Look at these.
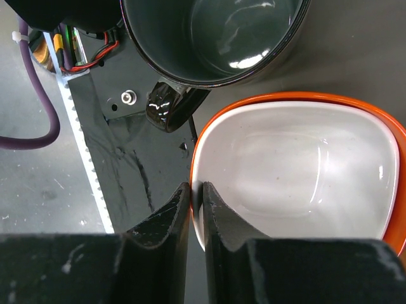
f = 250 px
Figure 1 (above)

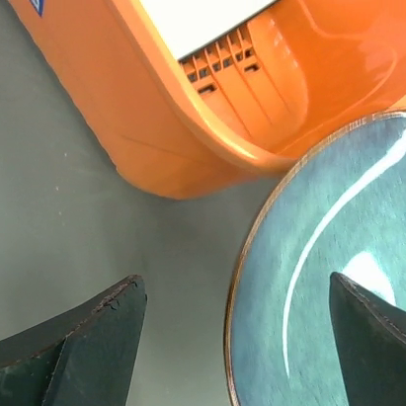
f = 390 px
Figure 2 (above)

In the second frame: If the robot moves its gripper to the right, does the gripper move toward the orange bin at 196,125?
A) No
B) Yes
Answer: A) No
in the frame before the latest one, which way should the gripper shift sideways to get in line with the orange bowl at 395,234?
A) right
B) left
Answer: A) right
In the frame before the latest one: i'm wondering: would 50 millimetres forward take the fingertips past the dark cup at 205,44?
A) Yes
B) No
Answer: B) No
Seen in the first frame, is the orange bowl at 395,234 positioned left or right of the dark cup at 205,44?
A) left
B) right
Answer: B) right
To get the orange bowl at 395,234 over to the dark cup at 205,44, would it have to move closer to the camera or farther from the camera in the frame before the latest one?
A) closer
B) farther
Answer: B) farther
